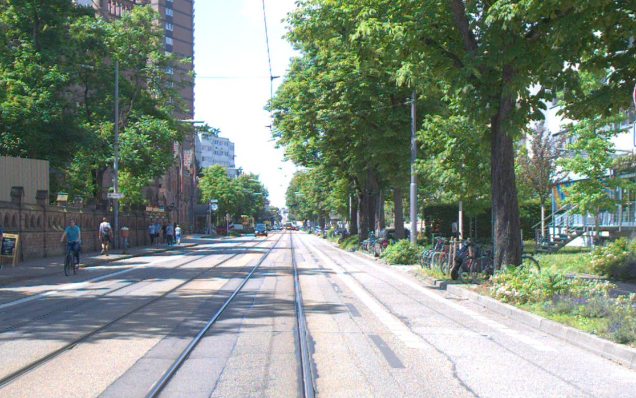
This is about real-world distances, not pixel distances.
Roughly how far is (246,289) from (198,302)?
13.0ft

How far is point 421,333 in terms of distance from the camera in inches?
540

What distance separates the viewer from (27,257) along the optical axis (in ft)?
124

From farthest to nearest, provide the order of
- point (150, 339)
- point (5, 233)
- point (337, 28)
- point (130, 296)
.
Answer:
1. point (5, 233)
2. point (337, 28)
3. point (130, 296)
4. point (150, 339)

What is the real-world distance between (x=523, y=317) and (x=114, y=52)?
52970 millimetres

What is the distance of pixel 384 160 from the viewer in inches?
1636

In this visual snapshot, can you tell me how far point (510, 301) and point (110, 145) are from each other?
161 ft

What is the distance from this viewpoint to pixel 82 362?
10.5 metres

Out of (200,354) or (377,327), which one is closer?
(200,354)

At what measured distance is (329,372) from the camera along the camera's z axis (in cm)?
985

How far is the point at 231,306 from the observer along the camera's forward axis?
1834cm

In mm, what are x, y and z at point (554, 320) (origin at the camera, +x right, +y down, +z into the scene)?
(3916, 1920, 15278)

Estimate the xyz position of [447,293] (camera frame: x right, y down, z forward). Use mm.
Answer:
(3210, 2247, 22855)

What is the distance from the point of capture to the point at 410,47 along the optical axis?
2561cm

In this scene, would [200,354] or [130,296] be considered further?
[130,296]

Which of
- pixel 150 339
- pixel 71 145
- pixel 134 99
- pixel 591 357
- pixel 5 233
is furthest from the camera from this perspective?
pixel 134 99

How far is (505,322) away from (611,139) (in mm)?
30700

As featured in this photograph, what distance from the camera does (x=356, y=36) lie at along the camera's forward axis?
73.2 ft

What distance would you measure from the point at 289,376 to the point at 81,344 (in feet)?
12.9

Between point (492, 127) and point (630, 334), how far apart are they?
33.7ft

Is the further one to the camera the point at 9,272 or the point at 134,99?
the point at 134,99

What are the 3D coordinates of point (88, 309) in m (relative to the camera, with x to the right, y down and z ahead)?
(-4.40, 2.01, 17.58)

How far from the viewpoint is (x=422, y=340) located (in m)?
13.0
